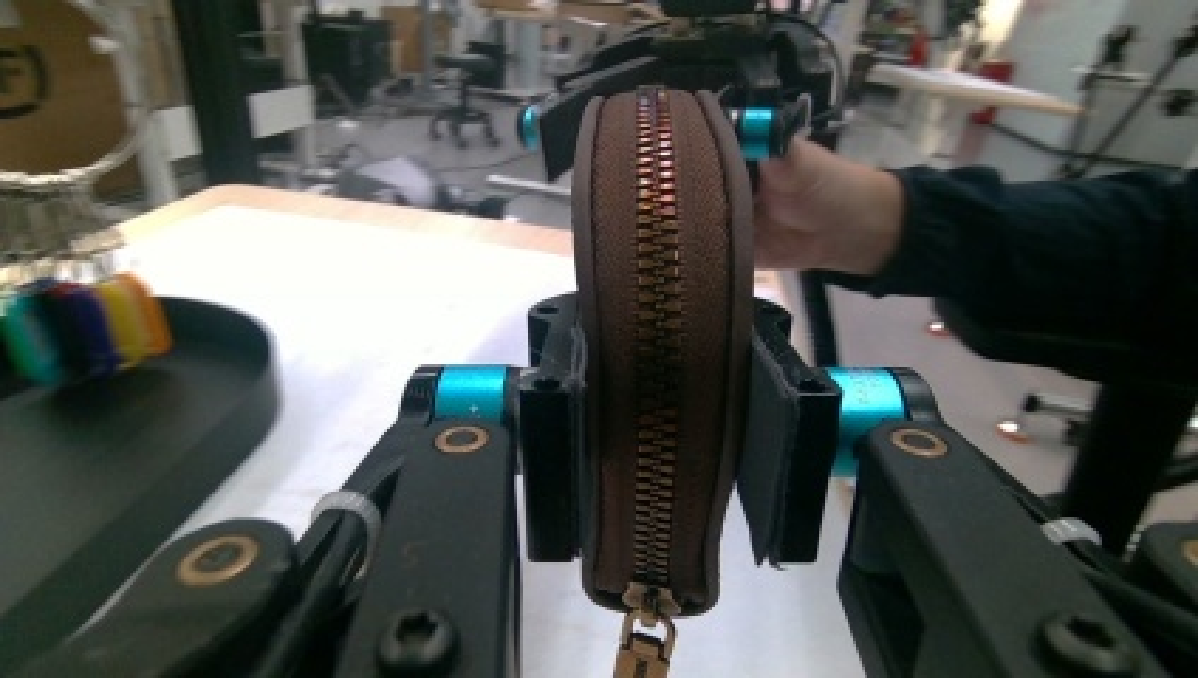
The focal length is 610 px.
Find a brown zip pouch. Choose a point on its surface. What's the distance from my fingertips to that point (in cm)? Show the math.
Where the fingertips would meet: pixel (655, 373), depth ≈ 11.2 cm
Brown zip pouch: pixel (662, 196), depth ≈ 8.5 cm
Ahead = object depth - fingertip depth = 8.5 - 11.2 = -2.7 cm
Right of the fingertips ≈ -0.2 cm
Down from the fingertips ≈ -2.6 cm
Straight-line distance = √(ahead² + right² + down²) = √((-2.7)² + (-0.2)² + (-2.6)²) = 3.8 cm
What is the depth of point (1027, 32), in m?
3.665
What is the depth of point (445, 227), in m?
0.567
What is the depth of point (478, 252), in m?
0.519
